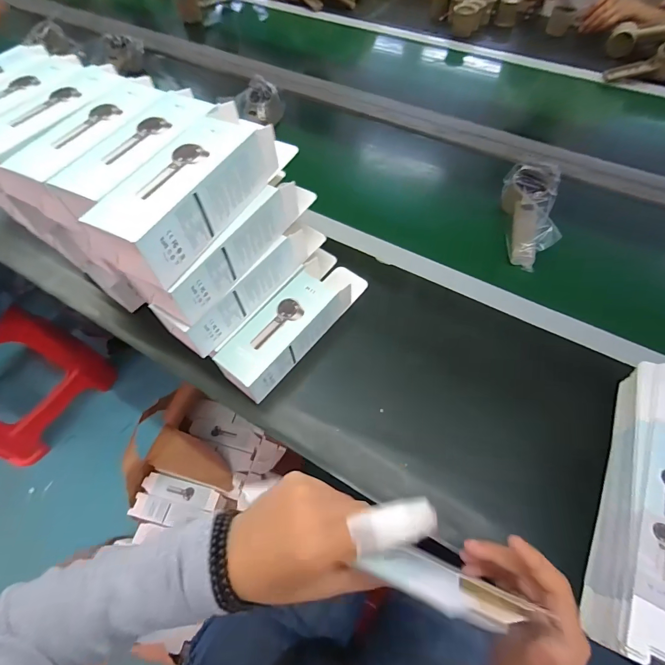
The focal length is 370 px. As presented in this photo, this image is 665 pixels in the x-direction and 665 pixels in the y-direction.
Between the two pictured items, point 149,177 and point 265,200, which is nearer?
point 149,177

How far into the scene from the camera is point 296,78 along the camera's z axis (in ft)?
2.966

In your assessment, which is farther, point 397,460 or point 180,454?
point 180,454

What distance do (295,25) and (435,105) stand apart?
0.588 m

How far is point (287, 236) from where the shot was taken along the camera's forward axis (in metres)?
0.434

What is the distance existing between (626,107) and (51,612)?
4.648 ft

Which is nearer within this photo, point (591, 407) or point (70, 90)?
point (70, 90)

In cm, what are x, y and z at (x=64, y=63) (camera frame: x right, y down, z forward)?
(-31.2, -31.4, 42.7)

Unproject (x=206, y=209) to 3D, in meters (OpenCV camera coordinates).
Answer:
(-0.112, -0.109, 0.325)

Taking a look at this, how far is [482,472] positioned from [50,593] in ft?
1.531

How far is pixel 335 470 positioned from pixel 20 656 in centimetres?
27.9

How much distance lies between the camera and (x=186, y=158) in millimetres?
323

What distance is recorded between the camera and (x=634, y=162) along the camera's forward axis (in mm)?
987

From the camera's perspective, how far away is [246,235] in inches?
14.81

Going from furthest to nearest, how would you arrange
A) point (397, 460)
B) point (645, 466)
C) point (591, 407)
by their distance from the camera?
1. point (397, 460)
2. point (591, 407)
3. point (645, 466)

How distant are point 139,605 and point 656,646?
378mm

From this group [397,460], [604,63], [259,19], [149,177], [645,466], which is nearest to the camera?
[149,177]

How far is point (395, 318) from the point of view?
54.3 centimetres

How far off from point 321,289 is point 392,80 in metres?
1.481

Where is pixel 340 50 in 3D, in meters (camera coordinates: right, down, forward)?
(0.030, -1.042, 1.354)

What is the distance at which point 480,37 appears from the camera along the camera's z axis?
102.8 cm

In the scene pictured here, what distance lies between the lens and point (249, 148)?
1.141 feet

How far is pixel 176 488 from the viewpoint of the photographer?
1.027 m
